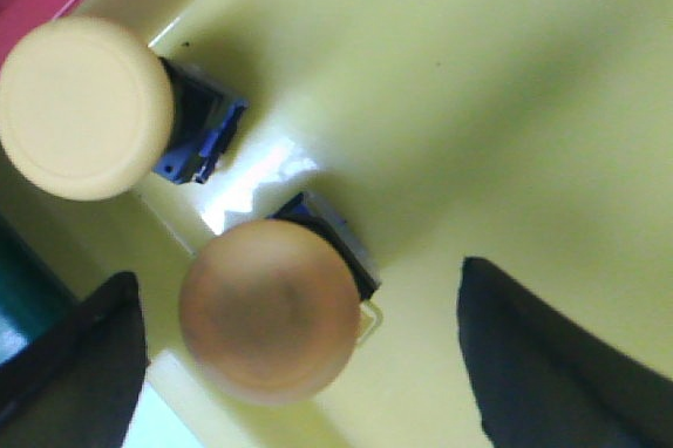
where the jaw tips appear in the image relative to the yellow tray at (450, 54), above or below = below
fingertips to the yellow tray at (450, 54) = right: 4.8 cm, up: 3.6 cm, forward: 8.3 cm
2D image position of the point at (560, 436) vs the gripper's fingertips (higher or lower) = lower
